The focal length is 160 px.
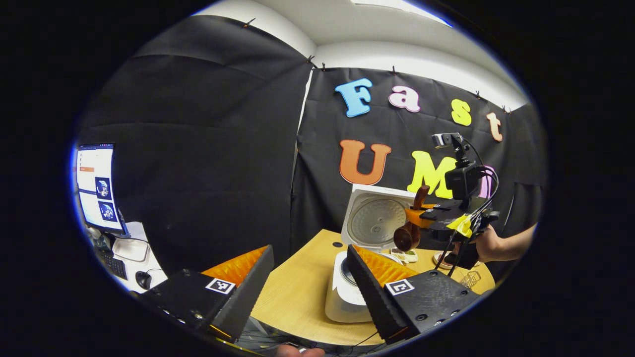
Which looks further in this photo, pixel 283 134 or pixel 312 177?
pixel 312 177

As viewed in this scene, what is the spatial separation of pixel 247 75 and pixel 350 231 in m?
0.898

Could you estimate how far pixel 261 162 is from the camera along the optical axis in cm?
81.0

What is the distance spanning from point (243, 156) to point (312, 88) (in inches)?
29.55

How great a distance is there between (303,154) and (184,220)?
0.816 m

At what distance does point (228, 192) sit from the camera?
683 millimetres

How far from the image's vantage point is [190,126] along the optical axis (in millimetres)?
456

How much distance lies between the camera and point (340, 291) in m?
0.238

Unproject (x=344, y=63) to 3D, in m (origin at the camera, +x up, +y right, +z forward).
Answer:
(1.027, 0.221, 0.900)

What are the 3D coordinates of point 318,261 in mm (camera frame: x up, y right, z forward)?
(-370, 9, 554)

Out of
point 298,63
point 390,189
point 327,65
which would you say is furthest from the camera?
point 327,65

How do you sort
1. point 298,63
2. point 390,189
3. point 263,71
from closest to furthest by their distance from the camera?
point 390,189
point 263,71
point 298,63

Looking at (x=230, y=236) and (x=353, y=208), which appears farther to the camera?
(x=230, y=236)

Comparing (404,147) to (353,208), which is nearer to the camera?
(353,208)

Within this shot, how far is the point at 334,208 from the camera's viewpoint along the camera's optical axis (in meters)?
0.961

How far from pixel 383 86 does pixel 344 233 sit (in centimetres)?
105.7

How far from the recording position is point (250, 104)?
25.87 inches

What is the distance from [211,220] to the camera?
2.031ft

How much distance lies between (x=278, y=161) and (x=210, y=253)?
717 millimetres

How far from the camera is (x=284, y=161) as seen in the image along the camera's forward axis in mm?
952

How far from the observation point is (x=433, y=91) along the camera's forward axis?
2.305 ft

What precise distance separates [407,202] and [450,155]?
0.726 metres

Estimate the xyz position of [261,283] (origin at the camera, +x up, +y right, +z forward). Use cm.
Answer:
(-9.5, -4.4, 9.5)
